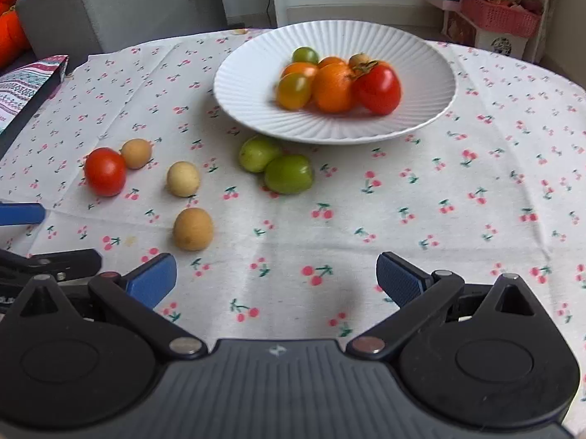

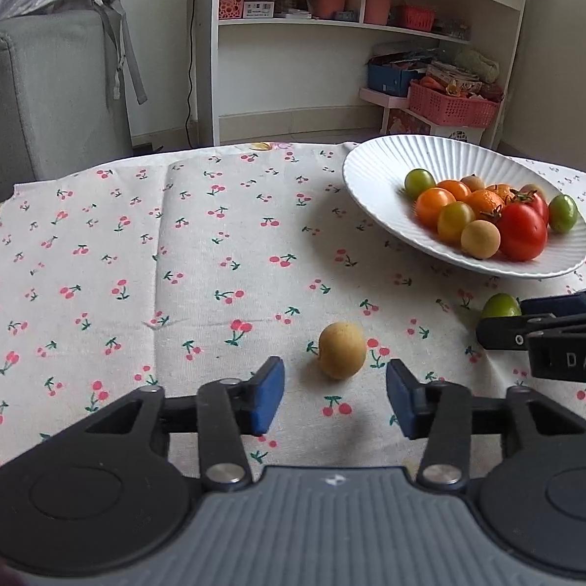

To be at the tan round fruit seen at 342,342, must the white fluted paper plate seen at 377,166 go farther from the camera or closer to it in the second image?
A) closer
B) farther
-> A) closer
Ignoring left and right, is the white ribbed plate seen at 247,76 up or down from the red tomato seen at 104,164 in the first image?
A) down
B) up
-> B) up
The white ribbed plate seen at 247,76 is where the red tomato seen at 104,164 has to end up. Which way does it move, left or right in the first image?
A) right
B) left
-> A) right
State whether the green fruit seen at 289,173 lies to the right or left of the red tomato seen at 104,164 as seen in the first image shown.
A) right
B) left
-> A) right
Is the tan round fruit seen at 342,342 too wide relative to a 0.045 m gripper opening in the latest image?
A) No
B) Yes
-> A) No
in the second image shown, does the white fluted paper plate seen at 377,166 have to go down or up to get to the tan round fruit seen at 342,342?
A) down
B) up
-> A) down
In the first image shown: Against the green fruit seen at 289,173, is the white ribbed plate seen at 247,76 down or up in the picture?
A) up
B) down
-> A) up
